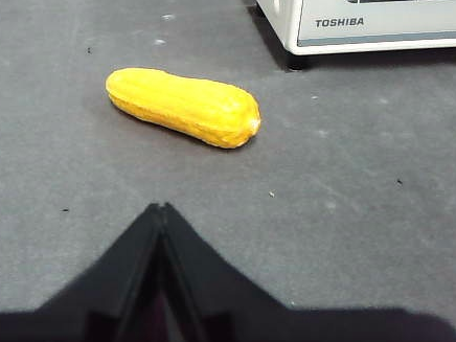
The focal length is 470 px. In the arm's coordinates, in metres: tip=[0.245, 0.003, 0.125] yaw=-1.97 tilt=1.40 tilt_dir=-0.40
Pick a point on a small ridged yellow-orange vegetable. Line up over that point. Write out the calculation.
Small ridged yellow-orange vegetable: at (218, 112)
Going straight down, the gripper lands: below the picture
Gap right in the picture ~ 0.039 m
Gap up in the picture ~ 0.196 m
Picture right, in the arm's axes = (cos(yaw), sin(yaw)) = (cos(-1.97), sin(-1.97)) = (-0.389, -0.921)
Picture up, in the arm's axes = (-sin(yaw), cos(yaw)) = (0.921, -0.389)
Move = gap right * picture right + gap up * picture up = 0.039 * (-0.389, -0.921) + 0.196 * (0.921, -0.389) = (0.165, -0.112) m
Goal = tip + move = (0.245, 0.003) + (0.165, -0.112) = (0.410, -0.109) m
Distance to move = sqrt(0.165**2 + (-0.112)**2) = 0.199 m
Already lined up (within 0.02 m)? 0.199 >= 0.02, so no
